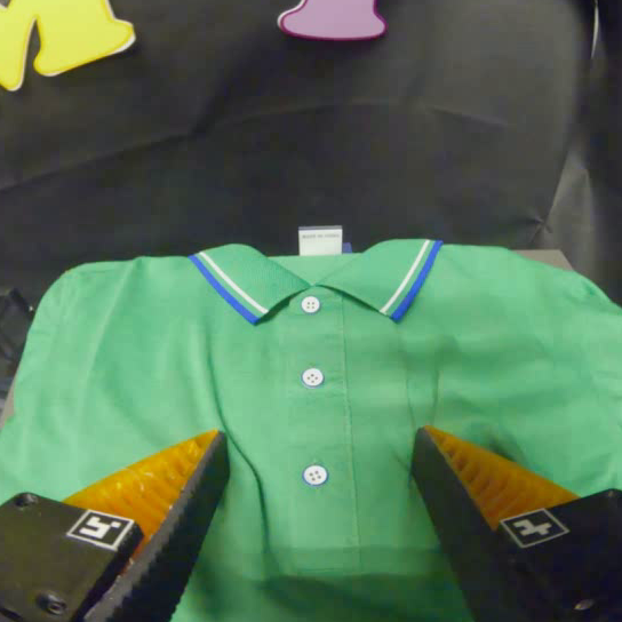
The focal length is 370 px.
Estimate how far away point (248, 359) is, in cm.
15.5
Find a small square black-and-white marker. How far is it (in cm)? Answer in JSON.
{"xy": [100, 529], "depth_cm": 5.6}
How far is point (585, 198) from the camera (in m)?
0.460
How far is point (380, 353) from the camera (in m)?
0.152
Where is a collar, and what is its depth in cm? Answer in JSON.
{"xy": [384, 274], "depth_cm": 18.2}
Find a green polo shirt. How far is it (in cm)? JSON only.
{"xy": [312, 355], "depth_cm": 15.4}
